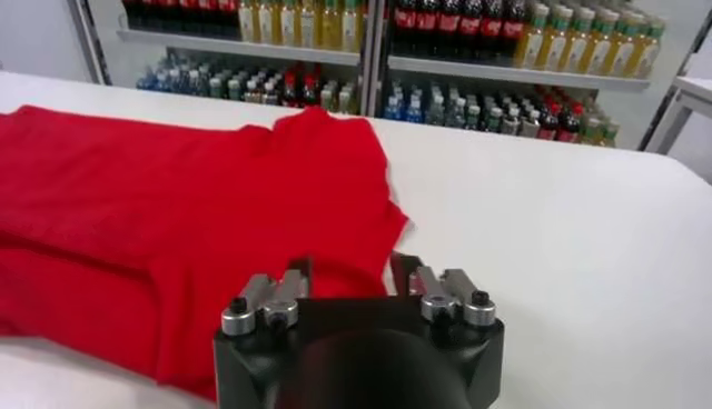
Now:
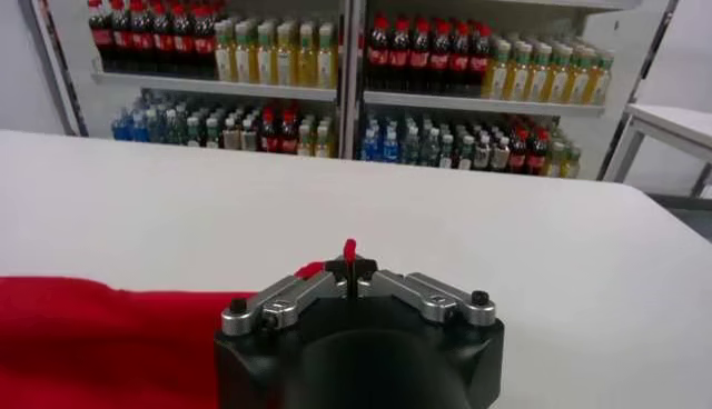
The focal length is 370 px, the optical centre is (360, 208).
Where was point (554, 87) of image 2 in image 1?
[594, 57]
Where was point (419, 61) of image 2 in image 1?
[449, 25]
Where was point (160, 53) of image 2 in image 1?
[185, 11]
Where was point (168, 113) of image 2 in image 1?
[191, 74]
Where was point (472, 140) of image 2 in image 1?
[500, 113]
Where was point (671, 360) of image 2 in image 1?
[692, 334]
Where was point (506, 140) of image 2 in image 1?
[537, 114]
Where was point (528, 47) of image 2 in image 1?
[569, 11]
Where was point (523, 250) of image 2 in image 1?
[538, 214]
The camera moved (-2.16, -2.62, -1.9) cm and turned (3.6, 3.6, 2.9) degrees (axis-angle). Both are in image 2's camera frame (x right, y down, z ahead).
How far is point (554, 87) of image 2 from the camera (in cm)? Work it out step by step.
Match in image 1: (594, 57)
Lens distortion: small
Without the rotation = (594, 57) rotated by (-3.6, -3.6, -2.9) degrees = (551, 78)
Disparity in y = 78 − 87 = -9 px, too small to triangulate
Depth by eye ≈ 131.4 cm
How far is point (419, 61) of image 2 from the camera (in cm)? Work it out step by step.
Match in image 1: (449, 25)
Lens distortion: small
Without the rotation = (449, 25) rotated by (-3.6, -3.6, -2.9) degrees = (414, 52)
Disparity in y = 52 − 61 = -9 px, too small to triangulate
Depth by eye ≈ 129.0 cm
